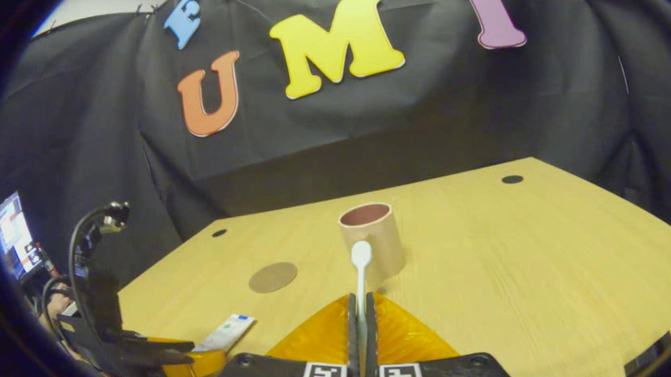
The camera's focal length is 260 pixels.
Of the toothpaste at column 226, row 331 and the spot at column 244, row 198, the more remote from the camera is the spot at column 244, row 198.
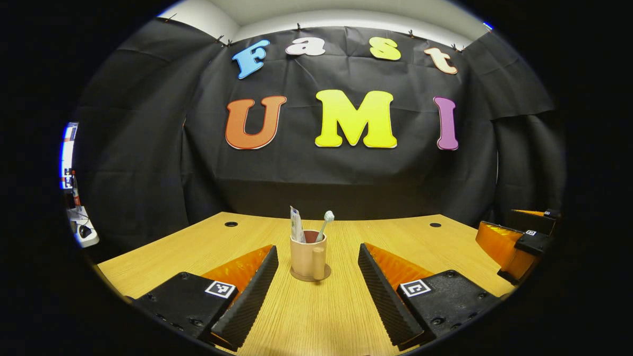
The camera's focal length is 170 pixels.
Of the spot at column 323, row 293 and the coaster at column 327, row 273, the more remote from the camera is the coaster at column 327, row 273.
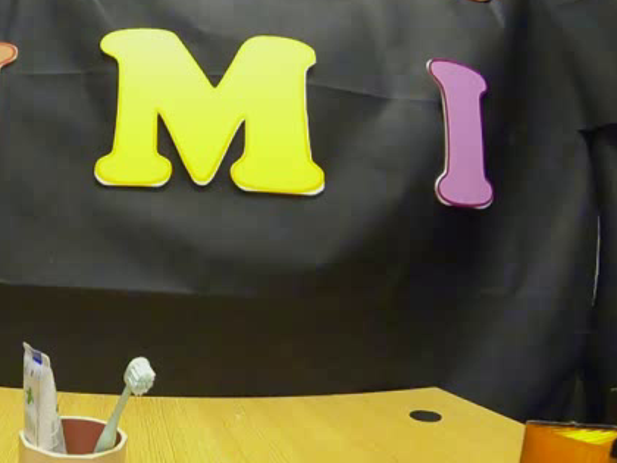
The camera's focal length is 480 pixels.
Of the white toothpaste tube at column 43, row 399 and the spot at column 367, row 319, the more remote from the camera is the spot at column 367, row 319.
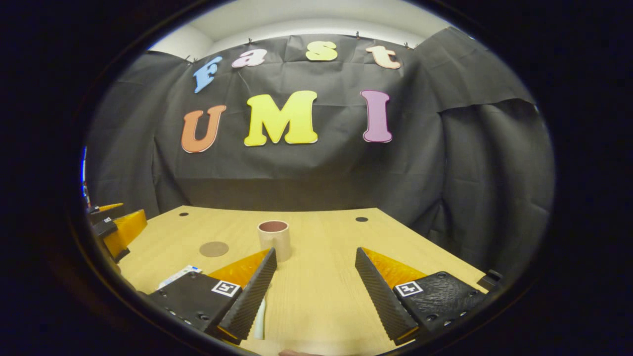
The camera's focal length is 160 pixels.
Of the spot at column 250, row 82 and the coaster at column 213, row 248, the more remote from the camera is the spot at column 250, row 82.
